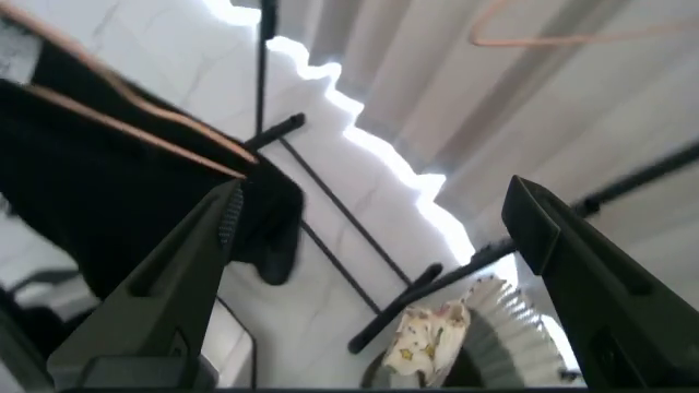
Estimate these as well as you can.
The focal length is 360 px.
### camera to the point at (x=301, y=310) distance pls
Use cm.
103.3 centimeters

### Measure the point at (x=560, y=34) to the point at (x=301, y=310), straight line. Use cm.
97.6 centimeters

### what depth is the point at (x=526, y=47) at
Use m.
0.888 meters

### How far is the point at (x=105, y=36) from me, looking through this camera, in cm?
123.8 centimeters

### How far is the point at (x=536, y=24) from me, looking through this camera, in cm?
84.0 centimeters

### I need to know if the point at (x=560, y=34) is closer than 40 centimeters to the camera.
no

